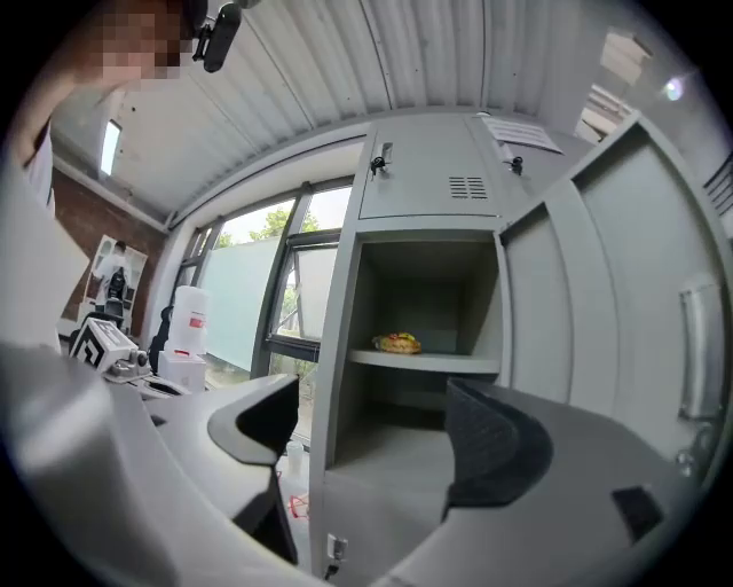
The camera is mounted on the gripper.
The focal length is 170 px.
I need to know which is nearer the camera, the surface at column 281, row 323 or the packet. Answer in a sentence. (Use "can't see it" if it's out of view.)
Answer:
The packet sits closer.
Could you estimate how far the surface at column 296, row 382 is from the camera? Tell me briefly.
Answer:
Roughly 3 in.
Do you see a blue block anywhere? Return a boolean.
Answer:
false
